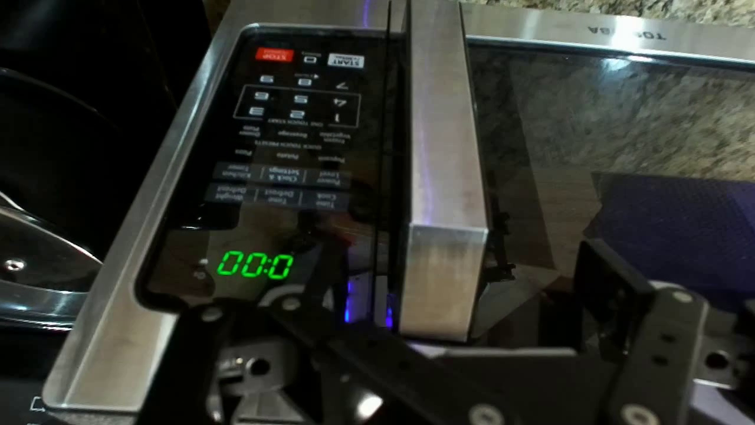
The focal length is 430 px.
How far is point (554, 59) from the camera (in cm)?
25.9
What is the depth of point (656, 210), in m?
0.193
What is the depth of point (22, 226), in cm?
27.6
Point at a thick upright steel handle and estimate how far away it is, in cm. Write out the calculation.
Location: (445, 136)
Edges: (410, 169), (481, 171)
Span in pixels = sqrt((481 - 410)^2 + (171 - 169)^2) = 71 px
Real span: about 2.3 cm
Distance = focal length * real span / span in pixels = 430 * 2.3 / 71 = 13.9 cm
